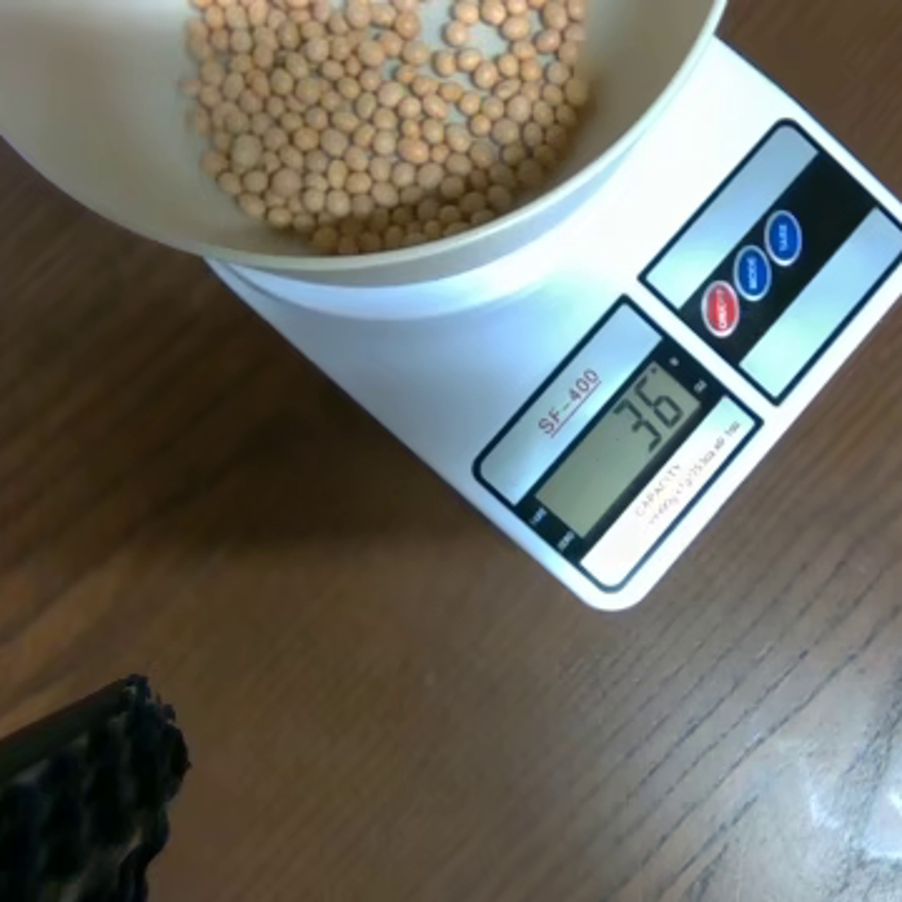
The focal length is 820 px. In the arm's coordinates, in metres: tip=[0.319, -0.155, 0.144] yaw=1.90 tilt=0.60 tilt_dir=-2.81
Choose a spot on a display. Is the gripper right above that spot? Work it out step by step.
Display: pixel (650, 414)
Spot straight below the gripper: (562, 633)
Error right in the image ≈ 0.025 m
Error up in the image ≈ 0.064 m
Image right, in the arm's axes = (cos(yaw), sin(yaw)) = (cos(1.90), sin(1.90)) = (-0.323, 0.946)
Image up, in the arm's axes = (-sin(yaw), cos(yaw)) = (-0.946, -0.323)
Move = error right × image right + error up × image up = 0.025 × (-0.323, 0.946) + 0.064 × (-0.946, -0.323) = (-0.069, 0.003) m
New position = tip + move = (0.319, -0.155) + (-0.069, 0.003) = (0.250, -0.152) m
Distance to move = √((-0.069)² + 0.003²) = 0.069 m
Lined up (within 0.02 m)? 0.069 ≥ 0.02, so no
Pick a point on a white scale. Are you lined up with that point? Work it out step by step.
White scale: pixel (595, 399)
Spot straight below the gripper: (562, 633)
Error right in the image ≈ 0.008 m
Error up in the image ≈ 0.068 m
Image right, in the arm's axes = (cos(yaw), sin(yaw)) = (cos(1.90), sin(1.90)) = (-0.323, 0.946)
Image up, in the arm's axes = (-sin(yaw), cos(yaw)) = (-0.946, -0.323)
Move = error right × image right + error up × image up = 0.008 × (-0.323, 0.946) + 0.068 × (-0.946, -0.323) = (-0.067, -0.014) m
New position = tip + move = (0.319, -0.155) + (-0.067, -0.014) = (0.252, -0.169) m
Distance to move = √((-0.067)² + (-0.014)²) = 0.068 m
Lined up (within 0.02 m)? 0.068 ≥ 0.02, so no
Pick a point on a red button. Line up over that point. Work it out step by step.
Red button: pixel (722, 311)
Spot straight below the gripper: (562, 633)
Error right in the image ≈ 0.046 m
Error up in the image ≈ 0.095 m
Image right, in the arm's axes = (cos(yaw), sin(yaw)) = (cos(1.90), sin(1.90)) = (-0.323, 0.946)
Image up, in the arm's axes = (-sin(yaw), cos(yaw)) = (-0.946, -0.323)
Move = error right × image right + error up × image up = 0.046 × (-0.323, 0.946) + 0.095 × (-0.946, -0.323) = (-0.105, 0.013) m
New position = tip + move = (0.319, -0.155) + (-0.105, 0.013) = (0.214, -0.142) m
Distance to move = √((-0.105)² + 0.013²) = 0.106 m
Lined up before the move (within 0.02 m)? 0.106 ≥ 0.02, so no
